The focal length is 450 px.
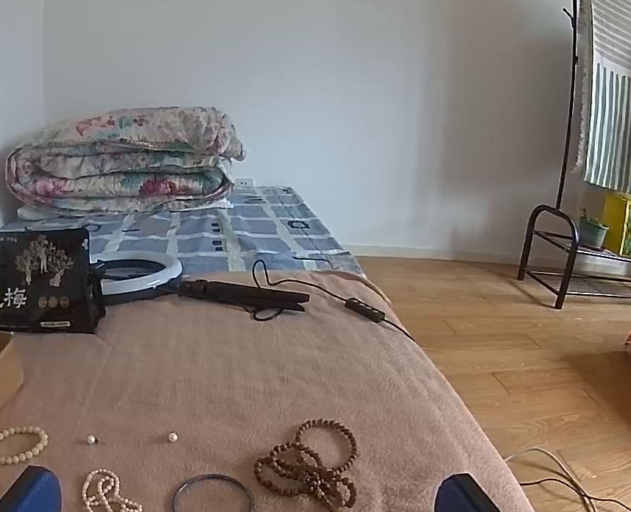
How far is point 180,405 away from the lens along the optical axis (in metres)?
0.452

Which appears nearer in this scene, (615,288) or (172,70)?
(172,70)

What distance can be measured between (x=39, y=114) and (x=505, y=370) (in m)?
1.888

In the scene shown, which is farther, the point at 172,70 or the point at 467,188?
the point at 467,188

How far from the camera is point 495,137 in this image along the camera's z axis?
202.6 centimetres

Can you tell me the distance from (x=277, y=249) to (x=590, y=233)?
153.7 centimetres

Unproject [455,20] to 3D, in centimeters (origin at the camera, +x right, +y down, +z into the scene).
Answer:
(66.7, -109.4, 181.2)

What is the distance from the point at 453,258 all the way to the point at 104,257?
1750 millimetres

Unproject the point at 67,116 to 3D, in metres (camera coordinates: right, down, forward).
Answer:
(-0.972, -0.615, 1.597)

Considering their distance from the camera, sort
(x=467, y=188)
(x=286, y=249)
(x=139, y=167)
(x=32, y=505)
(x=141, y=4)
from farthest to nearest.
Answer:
(x=467, y=188), (x=141, y=4), (x=139, y=167), (x=286, y=249), (x=32, y=505)

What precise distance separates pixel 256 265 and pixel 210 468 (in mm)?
583

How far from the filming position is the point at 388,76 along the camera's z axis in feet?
6.070

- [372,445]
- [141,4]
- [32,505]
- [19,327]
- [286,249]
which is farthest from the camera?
[141,4]

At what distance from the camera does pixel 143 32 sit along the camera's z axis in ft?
5.162

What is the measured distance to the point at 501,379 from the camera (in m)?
1.185

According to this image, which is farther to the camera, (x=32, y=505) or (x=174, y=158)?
(x=174, y=158)

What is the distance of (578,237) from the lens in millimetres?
1667

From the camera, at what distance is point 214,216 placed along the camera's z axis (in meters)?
1.314

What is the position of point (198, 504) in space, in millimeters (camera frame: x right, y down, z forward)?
(-95, 207, 330)

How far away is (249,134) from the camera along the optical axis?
1.810 metres

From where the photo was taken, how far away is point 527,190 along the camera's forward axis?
2143mm

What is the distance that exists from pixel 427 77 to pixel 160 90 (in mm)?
1131

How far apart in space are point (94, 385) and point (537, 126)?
225.7cm
